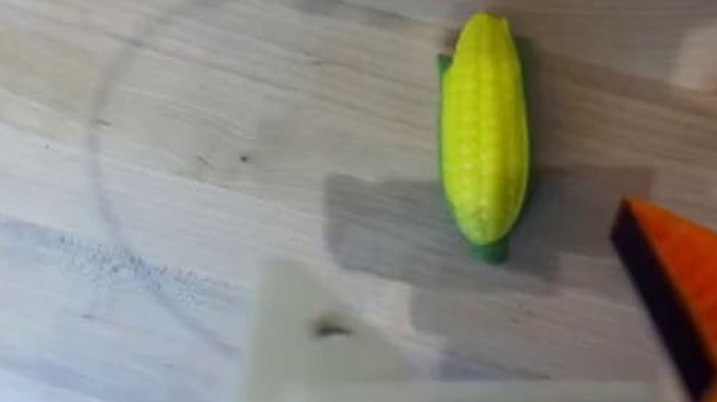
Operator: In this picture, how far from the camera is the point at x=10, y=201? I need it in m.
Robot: 0.272 m
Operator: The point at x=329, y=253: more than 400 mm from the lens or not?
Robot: No
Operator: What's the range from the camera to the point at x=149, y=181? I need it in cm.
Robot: 25.4 cm
